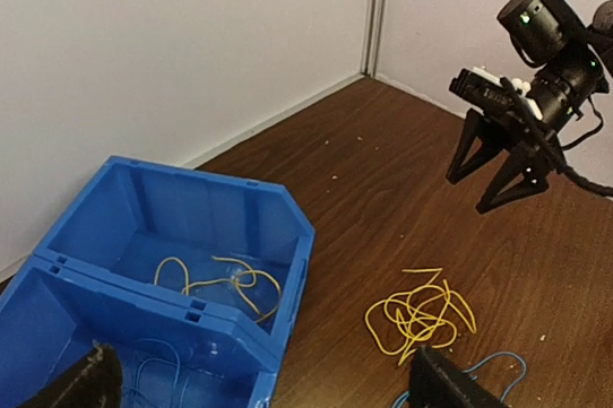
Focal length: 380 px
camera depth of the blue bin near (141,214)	45 cm
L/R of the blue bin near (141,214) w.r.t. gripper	left
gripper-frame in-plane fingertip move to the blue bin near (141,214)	left 15 cm, down 14 cm
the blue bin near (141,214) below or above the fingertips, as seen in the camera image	above
